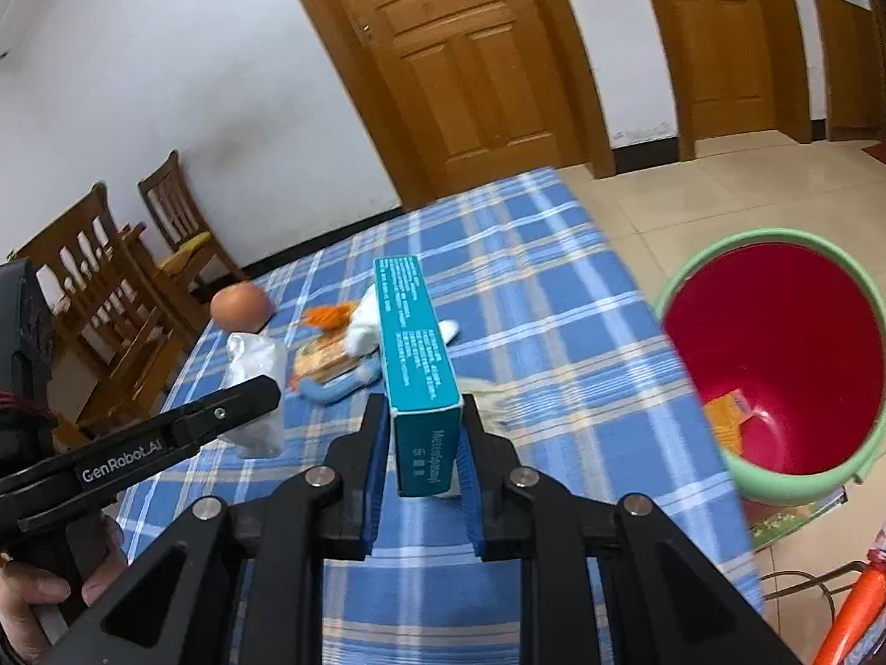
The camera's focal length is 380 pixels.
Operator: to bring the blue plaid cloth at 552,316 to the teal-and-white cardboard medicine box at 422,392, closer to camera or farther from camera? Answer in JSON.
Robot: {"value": "closer"}
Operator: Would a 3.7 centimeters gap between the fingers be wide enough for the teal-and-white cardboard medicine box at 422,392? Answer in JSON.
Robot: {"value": true}
